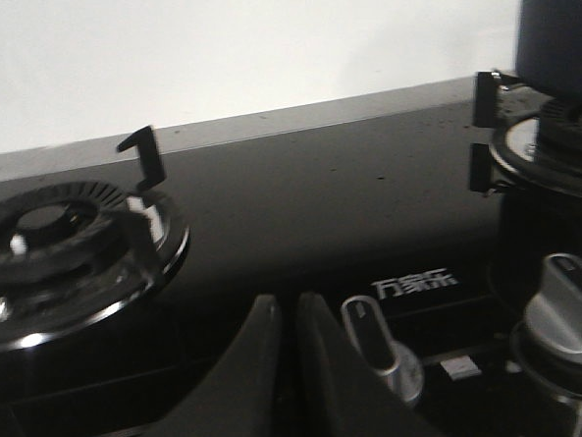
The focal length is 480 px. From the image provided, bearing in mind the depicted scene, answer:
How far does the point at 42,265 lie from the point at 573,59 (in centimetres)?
36.1

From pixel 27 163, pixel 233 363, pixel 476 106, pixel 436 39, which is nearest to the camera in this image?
pixel 233 363

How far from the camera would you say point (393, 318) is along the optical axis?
0.265 m

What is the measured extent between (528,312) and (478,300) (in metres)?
0.033

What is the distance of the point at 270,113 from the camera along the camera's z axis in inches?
23.19

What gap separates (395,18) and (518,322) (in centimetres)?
43.1

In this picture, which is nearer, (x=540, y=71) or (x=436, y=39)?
(x=540, y=71)

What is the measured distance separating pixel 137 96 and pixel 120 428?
43.2cm

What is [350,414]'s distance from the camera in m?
0.064

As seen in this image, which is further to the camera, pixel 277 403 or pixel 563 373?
pixel 563 373

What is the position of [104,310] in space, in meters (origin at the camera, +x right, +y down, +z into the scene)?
(-0.112, 0.055, 0.296)

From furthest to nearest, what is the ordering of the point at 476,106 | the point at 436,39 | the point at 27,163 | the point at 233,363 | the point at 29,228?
the point at 436,39 → the point at 27,163 → the point at 476,106 → the point at 29,228 → the point at 233,363

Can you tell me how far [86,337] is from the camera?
28.6cm

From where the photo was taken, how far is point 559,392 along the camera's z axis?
0.215 meters

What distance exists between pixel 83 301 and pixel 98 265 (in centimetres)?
2.9

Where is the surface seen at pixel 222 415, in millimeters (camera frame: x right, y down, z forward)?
(-9, 25, 64)

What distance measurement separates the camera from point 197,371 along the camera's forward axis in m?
0.254

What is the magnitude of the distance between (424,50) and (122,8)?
0.358m

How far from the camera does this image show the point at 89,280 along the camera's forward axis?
0.316 m

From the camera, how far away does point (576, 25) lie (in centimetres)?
30.2

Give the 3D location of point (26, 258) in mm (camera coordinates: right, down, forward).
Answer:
(-162, 24, 301)

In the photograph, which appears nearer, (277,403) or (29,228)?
(277,403)

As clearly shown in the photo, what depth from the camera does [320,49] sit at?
1.889 ft
